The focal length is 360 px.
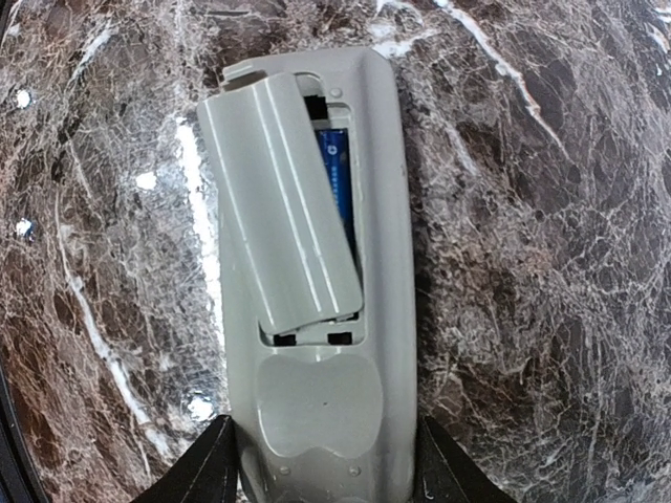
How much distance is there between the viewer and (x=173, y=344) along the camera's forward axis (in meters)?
0.105

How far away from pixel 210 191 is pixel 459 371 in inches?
3.65

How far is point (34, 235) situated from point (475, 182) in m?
0.165

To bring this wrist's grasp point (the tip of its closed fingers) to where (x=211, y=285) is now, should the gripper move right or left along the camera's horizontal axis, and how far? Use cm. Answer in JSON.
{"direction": "left", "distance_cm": 3.5}

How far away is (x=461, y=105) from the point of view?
0.330ft

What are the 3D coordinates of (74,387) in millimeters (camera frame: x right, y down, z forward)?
(-96, 52, 108)

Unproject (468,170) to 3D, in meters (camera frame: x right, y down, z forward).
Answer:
(0.042, -0.024, 0.099)

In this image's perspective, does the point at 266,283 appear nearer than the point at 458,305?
Yes

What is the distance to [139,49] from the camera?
11.4 cm

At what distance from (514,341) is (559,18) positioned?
0.403 feet

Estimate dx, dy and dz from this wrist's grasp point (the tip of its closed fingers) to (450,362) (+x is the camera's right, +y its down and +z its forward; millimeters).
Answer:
(36, -20, 3)

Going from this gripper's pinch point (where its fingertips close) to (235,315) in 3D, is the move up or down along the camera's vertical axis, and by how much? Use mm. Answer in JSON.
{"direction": "up", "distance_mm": 36}

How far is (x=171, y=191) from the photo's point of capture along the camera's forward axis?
0.354 ft

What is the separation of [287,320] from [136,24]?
0.136 metres

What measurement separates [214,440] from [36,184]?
12.6cm

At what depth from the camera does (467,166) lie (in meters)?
0.100

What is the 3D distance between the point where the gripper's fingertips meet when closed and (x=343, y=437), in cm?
1.9

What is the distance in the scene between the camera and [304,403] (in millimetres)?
78

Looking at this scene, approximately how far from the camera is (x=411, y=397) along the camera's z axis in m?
0.081

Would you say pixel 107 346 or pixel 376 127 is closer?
pixel 376 127

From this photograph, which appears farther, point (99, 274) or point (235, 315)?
point (99, 274)

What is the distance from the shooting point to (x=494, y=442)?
0.307ft

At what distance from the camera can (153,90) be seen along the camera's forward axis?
11.1cm

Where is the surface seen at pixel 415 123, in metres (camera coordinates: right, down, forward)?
(0.027, -0.039, 0.102)
